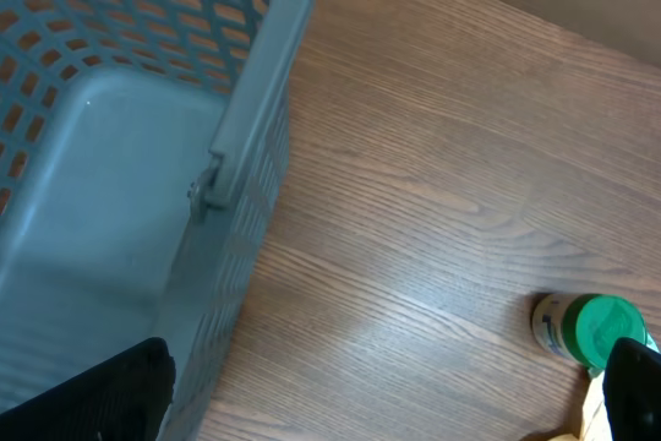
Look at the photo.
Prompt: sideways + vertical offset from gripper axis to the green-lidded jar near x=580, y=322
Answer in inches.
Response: Shift 6.1 in right and 4.8 in down.

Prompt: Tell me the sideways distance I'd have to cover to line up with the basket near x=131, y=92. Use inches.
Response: Something like 10.0 in left.

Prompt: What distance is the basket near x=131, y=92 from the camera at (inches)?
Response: About 16.6 in.

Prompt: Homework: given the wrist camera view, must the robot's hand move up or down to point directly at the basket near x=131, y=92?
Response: Shift up.

